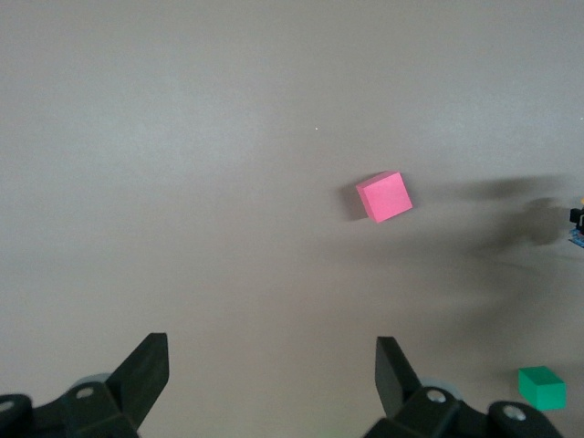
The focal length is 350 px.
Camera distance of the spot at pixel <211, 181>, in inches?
23.1 in
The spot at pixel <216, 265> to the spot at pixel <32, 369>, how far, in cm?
39.9 cm
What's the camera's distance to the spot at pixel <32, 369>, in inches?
25.4 in
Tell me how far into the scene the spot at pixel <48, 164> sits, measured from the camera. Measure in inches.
22.8 in
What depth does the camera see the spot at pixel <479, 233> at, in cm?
60.7 cm
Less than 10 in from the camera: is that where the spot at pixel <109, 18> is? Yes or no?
no
